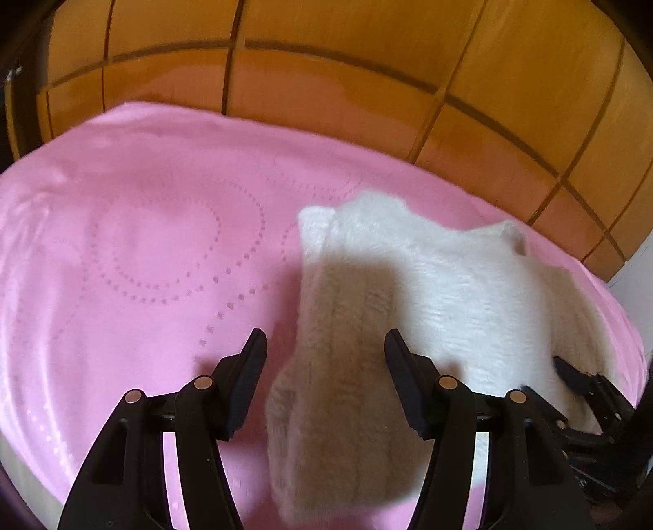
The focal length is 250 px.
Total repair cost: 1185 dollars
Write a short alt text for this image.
Robot grippers near folded cream fabric on pink
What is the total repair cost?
1185 dollars
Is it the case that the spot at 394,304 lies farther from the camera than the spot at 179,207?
no
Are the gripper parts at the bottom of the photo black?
Yes, they are black.
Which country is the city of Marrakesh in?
Marrakesh is in Morocco.
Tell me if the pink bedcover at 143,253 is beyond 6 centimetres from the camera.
yes
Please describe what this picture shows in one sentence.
Black gripper jaws are positioned near a folded cream-coloured fabric item lying on a shiny pink cover, with a brown panelled surface behind it.
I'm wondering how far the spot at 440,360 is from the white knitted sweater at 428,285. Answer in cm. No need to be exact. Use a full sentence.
The actual distance between the white knitted sweater at 428,285 and the spot at 440,360 is close to 5 centimetres.
